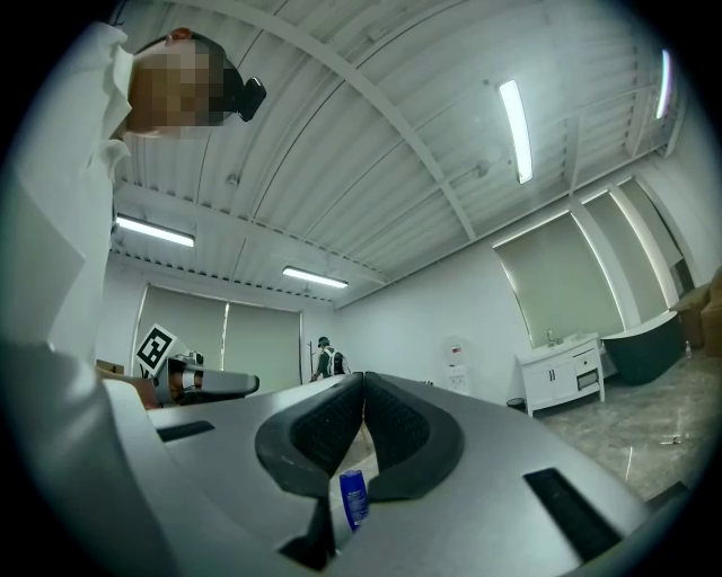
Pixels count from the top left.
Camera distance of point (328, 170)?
147.6cm or so.
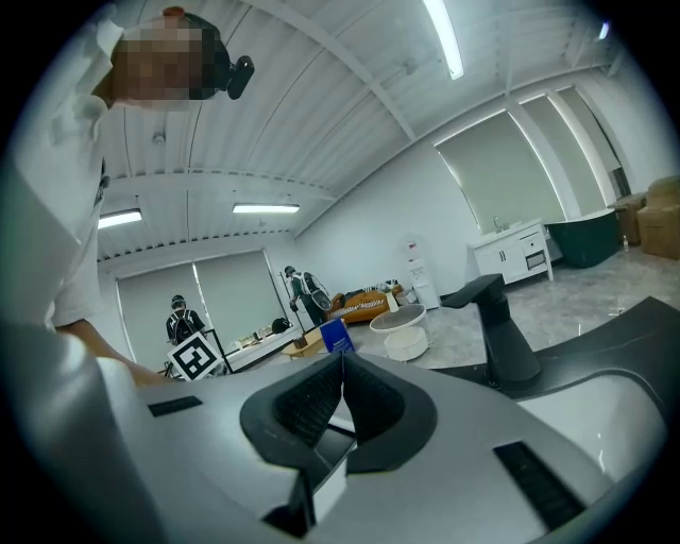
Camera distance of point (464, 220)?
212.8cm or so.
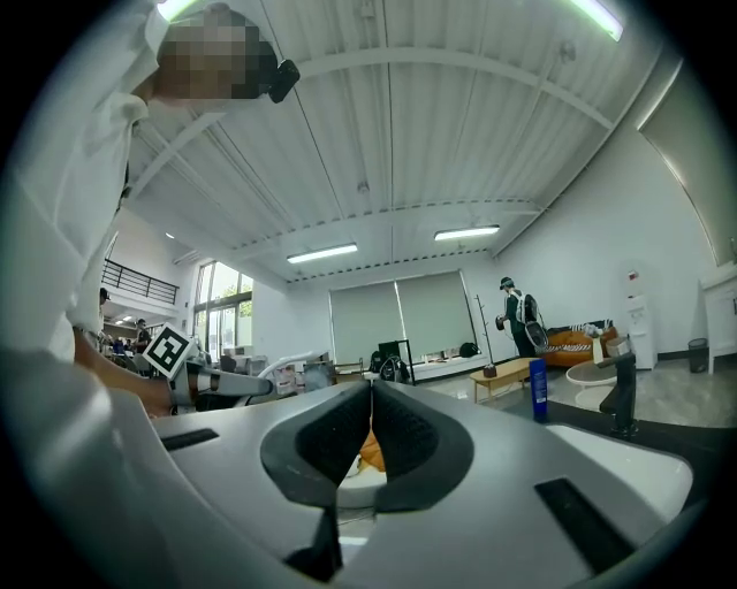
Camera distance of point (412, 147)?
146.4cm or so.
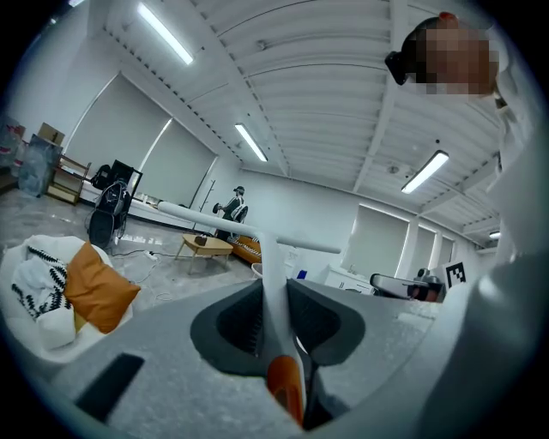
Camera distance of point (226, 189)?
453.2cm or so.
